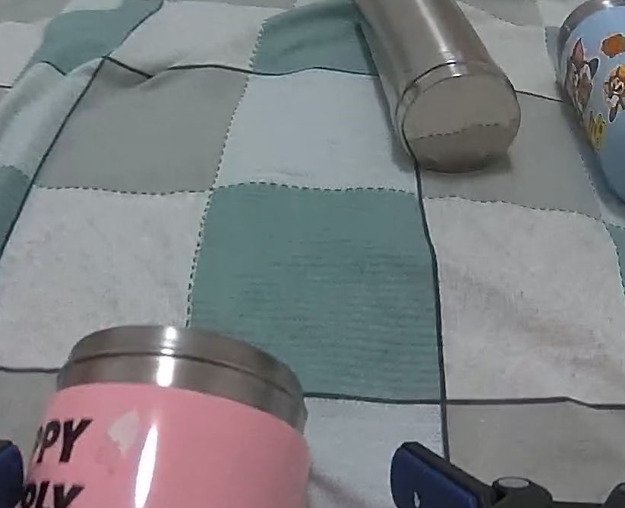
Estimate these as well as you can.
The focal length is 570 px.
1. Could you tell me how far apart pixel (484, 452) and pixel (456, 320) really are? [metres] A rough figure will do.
0.06 m
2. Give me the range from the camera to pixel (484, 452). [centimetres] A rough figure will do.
20 cm
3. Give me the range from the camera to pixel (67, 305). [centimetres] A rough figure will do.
23 cm
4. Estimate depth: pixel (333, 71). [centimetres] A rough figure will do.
34 cm
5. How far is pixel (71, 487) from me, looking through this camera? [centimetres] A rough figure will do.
11 cm
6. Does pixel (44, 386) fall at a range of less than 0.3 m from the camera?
Yes
